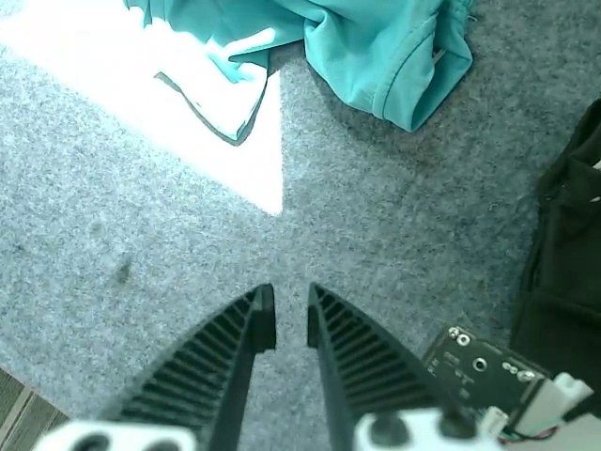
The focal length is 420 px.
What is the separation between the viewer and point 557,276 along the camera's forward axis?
0.794 ft

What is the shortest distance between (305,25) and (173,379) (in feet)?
0.783

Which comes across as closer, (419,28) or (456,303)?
(419,28)

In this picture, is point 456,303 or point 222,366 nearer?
point 222,366

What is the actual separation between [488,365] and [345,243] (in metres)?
0.133

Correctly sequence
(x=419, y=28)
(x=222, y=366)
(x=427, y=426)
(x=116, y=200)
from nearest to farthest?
(x=427, y=426), (x=222, y=366), (x=419, y=28), (x=116, y=200)

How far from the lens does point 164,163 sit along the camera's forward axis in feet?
0.961

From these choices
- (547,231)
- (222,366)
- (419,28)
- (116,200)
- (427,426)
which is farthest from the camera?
(116,200)

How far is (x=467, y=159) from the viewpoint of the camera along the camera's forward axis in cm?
26.8

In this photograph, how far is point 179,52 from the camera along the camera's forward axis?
28.2cm

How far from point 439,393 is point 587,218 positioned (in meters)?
0.214

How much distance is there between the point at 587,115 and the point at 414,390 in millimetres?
253

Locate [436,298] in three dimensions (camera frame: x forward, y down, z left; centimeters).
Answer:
(26.4, 4.5, -8.5)

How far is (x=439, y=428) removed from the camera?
2.72 inches

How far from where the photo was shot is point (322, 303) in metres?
0.114

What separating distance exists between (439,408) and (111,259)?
26.6 centimetres

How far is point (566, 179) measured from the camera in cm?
24.7

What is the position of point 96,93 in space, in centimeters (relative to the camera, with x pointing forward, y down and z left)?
(30.2, -9.4, 14.4)

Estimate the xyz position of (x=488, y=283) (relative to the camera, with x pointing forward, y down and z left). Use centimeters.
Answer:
(26.2, 3.5, -11.7)

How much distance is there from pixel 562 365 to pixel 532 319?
0.030 metres

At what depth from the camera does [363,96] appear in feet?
0.818

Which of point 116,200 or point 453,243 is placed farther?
point 116,200

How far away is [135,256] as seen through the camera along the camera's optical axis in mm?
291
